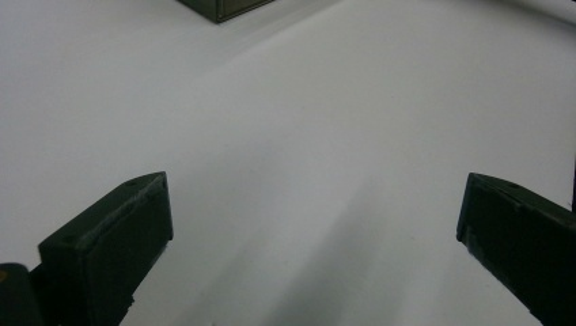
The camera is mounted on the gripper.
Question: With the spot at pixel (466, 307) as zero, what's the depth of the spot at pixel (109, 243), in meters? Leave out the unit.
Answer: -0.074

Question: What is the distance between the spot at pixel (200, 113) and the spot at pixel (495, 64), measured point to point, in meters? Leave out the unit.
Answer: 0.272

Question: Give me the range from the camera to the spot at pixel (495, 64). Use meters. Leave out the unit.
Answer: 0.272

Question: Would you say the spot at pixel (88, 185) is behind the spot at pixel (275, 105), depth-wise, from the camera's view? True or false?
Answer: False.

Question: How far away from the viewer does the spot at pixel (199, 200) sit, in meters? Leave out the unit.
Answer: 0.143

